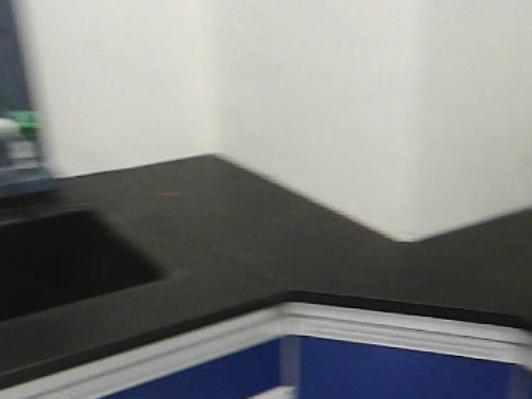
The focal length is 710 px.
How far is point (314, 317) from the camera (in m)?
1.20
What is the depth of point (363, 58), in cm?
122.2
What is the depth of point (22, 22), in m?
1.54
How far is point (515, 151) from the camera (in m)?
1.54
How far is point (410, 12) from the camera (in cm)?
121.8
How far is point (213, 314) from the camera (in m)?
1.19
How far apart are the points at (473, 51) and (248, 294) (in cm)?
65.2
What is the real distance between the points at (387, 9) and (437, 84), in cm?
19.7
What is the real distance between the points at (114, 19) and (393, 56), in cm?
74.4
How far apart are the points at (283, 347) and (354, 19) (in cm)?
57.7
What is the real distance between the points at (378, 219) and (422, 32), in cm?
34.1
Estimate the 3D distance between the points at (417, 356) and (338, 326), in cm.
14.2
